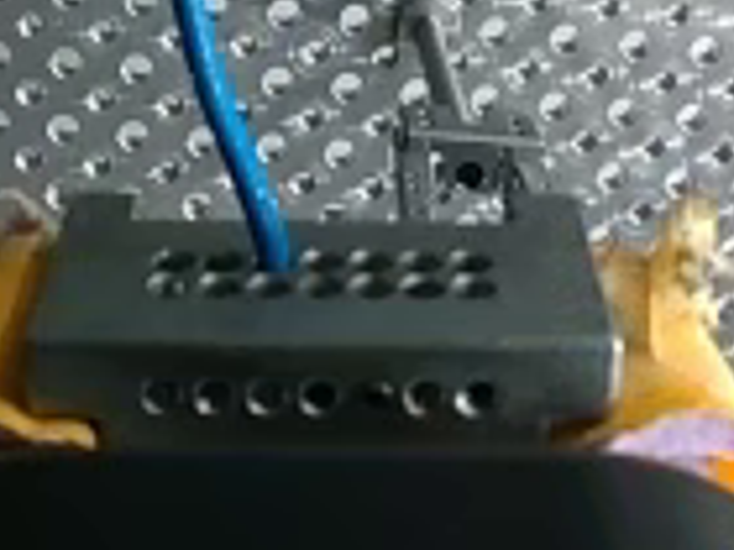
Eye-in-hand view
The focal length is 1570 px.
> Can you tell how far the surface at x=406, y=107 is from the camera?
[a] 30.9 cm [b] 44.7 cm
b
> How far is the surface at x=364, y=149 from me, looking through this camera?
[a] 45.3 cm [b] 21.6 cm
a
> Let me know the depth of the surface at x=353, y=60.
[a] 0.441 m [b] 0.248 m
a
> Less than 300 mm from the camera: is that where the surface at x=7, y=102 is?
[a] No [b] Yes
a
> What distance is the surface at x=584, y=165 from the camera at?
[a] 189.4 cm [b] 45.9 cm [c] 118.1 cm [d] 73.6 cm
b
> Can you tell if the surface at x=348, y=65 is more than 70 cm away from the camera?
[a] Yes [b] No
b
